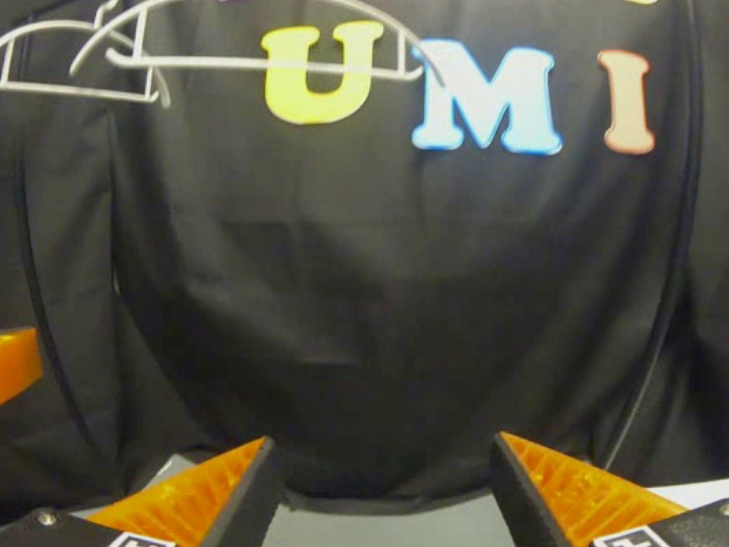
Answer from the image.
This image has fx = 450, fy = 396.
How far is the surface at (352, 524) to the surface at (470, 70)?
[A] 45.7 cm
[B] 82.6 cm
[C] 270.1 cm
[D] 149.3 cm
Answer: D
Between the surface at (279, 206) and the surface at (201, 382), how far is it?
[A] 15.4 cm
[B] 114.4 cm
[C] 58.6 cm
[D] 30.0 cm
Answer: C
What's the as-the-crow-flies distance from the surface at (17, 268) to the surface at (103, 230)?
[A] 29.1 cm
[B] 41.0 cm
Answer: A
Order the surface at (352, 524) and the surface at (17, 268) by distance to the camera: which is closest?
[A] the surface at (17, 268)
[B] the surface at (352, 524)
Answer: A
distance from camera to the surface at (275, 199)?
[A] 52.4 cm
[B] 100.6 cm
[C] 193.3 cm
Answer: B
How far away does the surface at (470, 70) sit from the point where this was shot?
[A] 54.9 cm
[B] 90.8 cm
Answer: B
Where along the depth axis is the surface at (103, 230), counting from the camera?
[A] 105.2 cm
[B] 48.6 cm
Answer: A
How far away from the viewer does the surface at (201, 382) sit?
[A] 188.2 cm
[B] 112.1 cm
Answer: B
